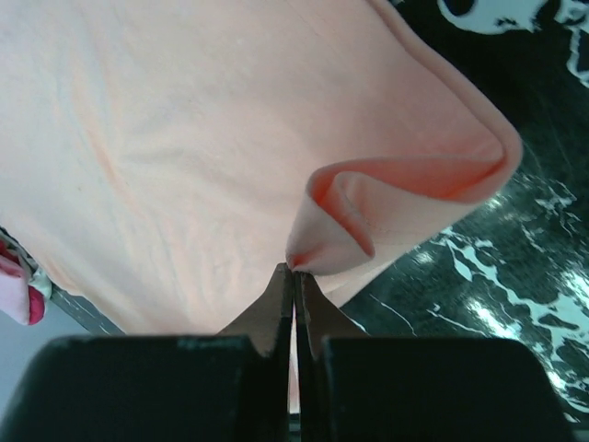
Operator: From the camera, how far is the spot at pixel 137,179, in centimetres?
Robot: Around 29.6 centimetres.
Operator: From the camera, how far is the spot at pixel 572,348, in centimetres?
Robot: Around 19.7 centimetres.
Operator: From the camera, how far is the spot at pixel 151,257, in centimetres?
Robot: Around 38.1 centimetres.
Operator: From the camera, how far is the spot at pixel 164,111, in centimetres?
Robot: Around 23.0 centimetres.
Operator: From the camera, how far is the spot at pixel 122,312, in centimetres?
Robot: Around 56.7 centimetres.
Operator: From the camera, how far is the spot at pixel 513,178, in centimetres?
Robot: Around 15.3 centimetres.
